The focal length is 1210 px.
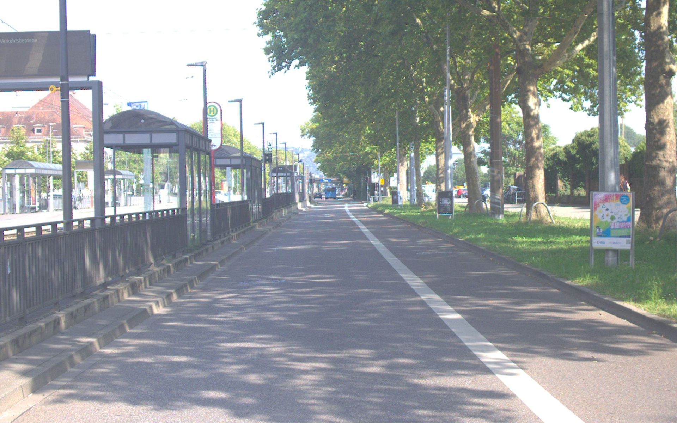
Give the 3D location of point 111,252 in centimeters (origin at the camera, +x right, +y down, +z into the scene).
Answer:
(-290, 58, 1561)

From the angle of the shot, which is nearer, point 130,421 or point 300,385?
point 130,421

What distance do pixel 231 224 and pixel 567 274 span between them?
640 inches

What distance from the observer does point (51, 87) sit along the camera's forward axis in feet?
53.7

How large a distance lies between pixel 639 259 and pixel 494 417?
41.9 ft

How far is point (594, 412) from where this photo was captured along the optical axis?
8.07 metres

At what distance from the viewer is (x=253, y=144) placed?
146 feet

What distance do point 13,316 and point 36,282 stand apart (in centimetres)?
95

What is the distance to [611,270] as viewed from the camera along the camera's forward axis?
58.6 feet

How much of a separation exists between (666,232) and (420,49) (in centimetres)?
3204

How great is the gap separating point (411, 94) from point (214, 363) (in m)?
69.6

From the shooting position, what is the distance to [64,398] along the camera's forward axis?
8999 millimetres

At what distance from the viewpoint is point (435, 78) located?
6671 cm

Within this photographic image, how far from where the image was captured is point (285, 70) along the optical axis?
123ft

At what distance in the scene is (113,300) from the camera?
14905mm

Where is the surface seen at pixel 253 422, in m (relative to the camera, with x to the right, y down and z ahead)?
(-0.54, 1.40, 7.95)

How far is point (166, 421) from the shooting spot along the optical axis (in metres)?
7.98

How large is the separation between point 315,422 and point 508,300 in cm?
800

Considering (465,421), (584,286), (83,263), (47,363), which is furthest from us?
(584,286)

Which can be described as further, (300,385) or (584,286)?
(584,286)

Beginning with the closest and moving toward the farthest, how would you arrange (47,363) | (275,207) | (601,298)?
(47,363)
(601,298)
(275,207)

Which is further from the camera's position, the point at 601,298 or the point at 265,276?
the point at 265,276

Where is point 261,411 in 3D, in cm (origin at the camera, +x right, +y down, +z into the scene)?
(-51, 138, 821)
